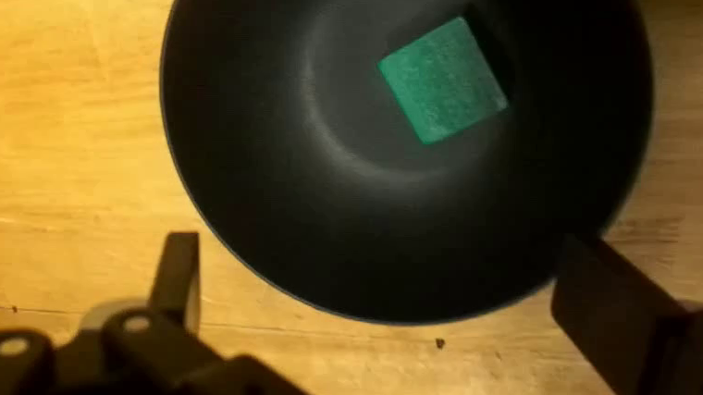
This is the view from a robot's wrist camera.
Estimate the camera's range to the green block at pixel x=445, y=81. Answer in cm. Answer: 28.1 cm.
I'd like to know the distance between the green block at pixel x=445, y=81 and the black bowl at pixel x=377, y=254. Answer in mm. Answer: 79 mm.
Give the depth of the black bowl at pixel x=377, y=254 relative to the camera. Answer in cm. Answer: 29.5 cm.
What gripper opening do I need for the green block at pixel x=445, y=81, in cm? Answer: 4.4 cm.
